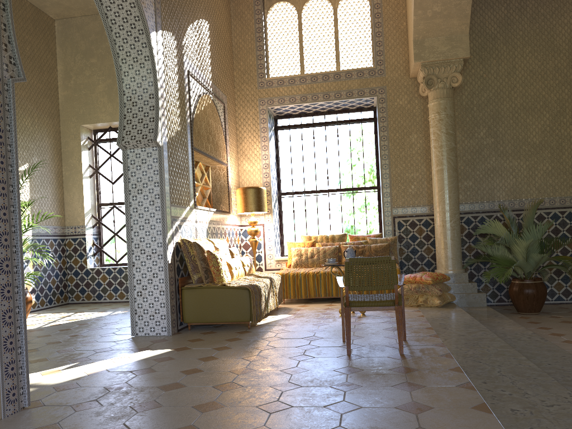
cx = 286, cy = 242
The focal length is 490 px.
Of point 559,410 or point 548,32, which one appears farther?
point 548,32

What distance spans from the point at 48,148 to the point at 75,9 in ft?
12.5

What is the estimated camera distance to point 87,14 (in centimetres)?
1363

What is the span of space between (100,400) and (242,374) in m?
1.48

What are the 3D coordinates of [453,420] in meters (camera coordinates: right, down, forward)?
(1.29, 1.38, 3.83)

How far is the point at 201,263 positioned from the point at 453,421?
18.4 ft

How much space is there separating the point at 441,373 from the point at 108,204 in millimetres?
11650

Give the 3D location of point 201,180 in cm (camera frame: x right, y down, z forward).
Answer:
(-185, -137, 1091)

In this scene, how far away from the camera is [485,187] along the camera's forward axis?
1202cm

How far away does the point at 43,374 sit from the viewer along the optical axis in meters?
5.94

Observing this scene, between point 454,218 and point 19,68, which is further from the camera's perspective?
point 454,218

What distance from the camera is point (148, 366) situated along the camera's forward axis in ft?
20.0

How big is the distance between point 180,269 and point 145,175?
1.73m

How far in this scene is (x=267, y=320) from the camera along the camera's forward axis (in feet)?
30.3

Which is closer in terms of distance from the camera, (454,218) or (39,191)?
(454,218)

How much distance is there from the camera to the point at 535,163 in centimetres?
1183

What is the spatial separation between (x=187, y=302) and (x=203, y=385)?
3.42m

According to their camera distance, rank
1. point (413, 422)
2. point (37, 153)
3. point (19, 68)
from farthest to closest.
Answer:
point (37, 153)
point (19, 68)
point (413, 422)

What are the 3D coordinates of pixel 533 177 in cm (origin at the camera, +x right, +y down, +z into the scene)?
(593, -155, 1184)

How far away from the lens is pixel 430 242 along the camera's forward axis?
12235 millimetres

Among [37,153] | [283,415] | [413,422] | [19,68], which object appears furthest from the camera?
[37,153]

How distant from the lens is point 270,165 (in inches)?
507

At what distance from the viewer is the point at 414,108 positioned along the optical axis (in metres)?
12.3
